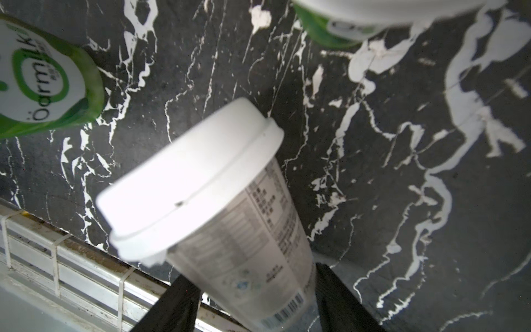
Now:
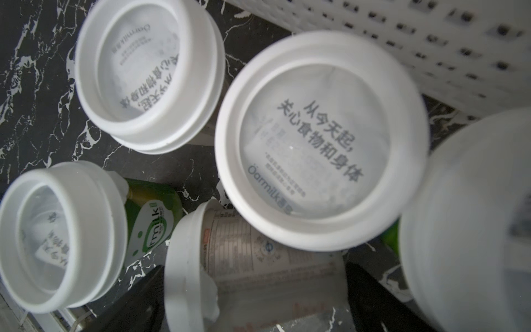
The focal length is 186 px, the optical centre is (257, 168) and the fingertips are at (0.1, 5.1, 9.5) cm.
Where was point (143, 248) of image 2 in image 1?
[23, 88]
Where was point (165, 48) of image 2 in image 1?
out of view
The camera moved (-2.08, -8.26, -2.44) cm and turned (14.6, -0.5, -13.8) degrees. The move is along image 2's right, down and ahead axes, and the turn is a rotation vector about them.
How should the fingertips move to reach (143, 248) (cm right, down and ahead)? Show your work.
Same point in image 1: (23, 88)
Lens distortion: small
Without the rotation = (23, 88) rotated by (-14.6, 0.5, 13.8) degrees = (68, 94)
Parallax in y = 94 − 248 = -154 px
Pixels from centre = 94 − 168 = -74 px
Depth = (focal length × move down − pixels from centre × move ahead) / parallax = (186 × (-8.26) − (-74) × (-2.44)) / (-154) = (-1536.36 − 180.56) / (-154) = -1716.92 / (-154) = 11.1 cm
Right of the camera ≈ -6.7 cm
Down from the camera ≈ 4.5 cm
From the fingertips = (right, down, depth) − fingertips = (-6.7, 4.5, 11.1) − (0.1, 5.1, 9.5) = (-6.8, -0.6, 1.6) cm
If I closed now, would that point be between the fingertips? no
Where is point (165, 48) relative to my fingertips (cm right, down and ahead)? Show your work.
Same point in image 1: out of view, so can't triangulate
Depth by eye ≈ 8.4 cm
Right of the camera ≈ -4.2 cm
Down from the camera ≈ -5.1 cm
From the fingertips = (right, down, depth) − fingertips = (-4.2, -5.1, 8.4) − (0.1, 5.1, 9.5) = (-4.3, -10.2, -1.1) cm
If I closed now, would that point be between the fingertips? no
